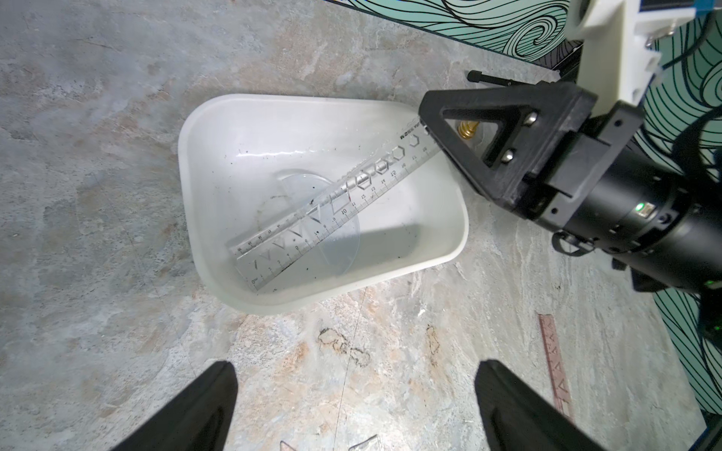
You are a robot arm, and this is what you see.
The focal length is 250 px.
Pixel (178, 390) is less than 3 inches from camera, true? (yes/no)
No
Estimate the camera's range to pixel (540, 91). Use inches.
Somewhere near 5.8 inches.
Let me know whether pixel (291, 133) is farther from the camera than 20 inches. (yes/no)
No
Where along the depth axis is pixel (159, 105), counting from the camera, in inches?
Pixel (159, 105) sits about 9.4 inches away.
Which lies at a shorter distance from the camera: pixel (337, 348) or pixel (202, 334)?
I'd say pixel (202, 334).
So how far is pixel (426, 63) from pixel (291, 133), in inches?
Approximately 11.3 inches.
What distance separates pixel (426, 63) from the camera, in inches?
16.2 inches.
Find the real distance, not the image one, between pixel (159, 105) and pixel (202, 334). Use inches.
Just about 7.9 inches.
